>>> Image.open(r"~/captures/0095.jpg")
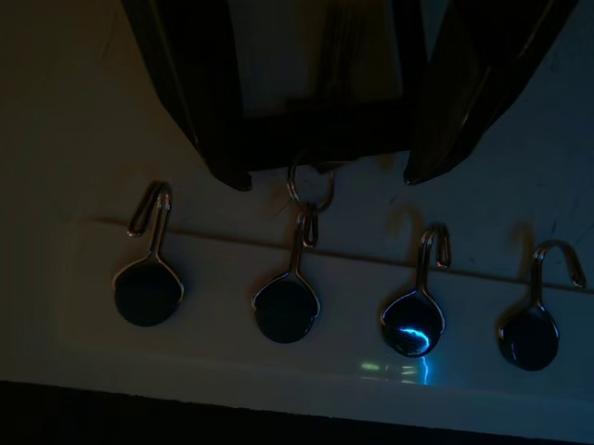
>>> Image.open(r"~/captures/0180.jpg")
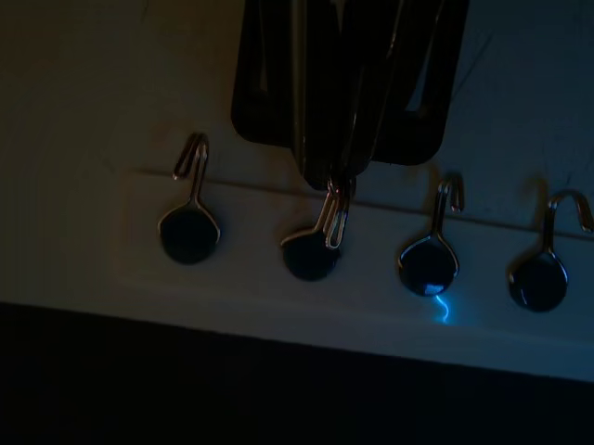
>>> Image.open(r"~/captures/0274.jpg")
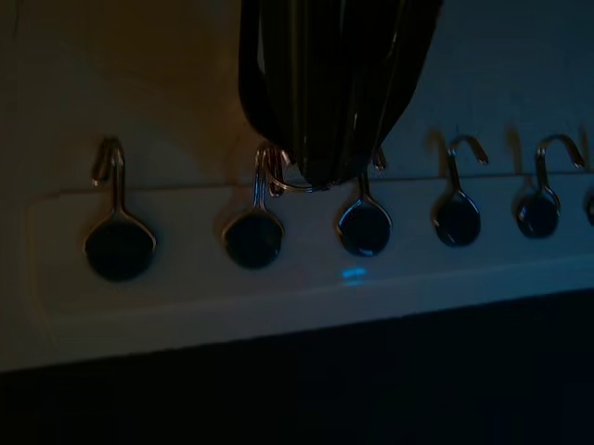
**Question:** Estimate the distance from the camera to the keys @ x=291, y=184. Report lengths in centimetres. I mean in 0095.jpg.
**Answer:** 11.5 centimeters

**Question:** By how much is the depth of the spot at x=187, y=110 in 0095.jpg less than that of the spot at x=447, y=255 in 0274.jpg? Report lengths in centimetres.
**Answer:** 8.4 centimeters

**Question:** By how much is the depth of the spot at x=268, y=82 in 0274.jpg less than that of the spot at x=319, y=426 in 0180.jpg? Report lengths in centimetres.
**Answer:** 6.7 centimeters

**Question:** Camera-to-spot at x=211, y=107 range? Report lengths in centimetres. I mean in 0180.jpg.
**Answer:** 12.3 centimeters

